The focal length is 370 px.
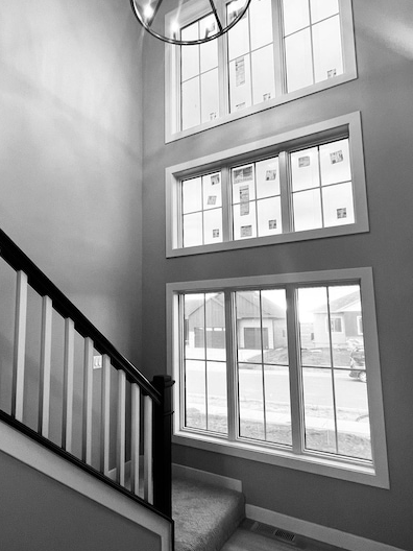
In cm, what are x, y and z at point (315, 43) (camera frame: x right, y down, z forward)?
(102, -223, 373)

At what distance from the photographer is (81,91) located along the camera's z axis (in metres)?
3.61

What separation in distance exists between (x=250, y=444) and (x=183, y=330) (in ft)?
4.29

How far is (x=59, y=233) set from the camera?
3.23 m

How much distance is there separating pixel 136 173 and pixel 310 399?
3.02 metres

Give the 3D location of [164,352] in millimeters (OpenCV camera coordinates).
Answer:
(-477, 830, 4010)

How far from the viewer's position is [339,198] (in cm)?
345

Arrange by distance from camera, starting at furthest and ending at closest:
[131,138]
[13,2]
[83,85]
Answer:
[131,138] > [83,85] > [13,2]

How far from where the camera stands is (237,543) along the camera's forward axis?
118 inches

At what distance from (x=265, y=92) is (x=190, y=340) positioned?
8.93 feet

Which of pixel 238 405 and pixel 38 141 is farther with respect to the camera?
pixel 238 405

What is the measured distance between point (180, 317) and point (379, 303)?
1.93m

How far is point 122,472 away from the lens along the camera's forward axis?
188 cm

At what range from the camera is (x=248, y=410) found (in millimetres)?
3657

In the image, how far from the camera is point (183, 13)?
4418 mm

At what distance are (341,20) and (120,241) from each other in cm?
291

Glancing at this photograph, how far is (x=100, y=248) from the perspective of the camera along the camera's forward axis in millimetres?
3705

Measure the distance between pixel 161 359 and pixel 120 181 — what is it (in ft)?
6.62

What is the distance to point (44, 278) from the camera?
1.59m

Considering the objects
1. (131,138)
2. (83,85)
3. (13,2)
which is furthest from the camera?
(131,138)

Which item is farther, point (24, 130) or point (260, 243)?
point (260, 243)

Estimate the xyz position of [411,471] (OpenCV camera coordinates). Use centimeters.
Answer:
(146, 142, 291)

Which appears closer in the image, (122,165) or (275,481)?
(275,481)
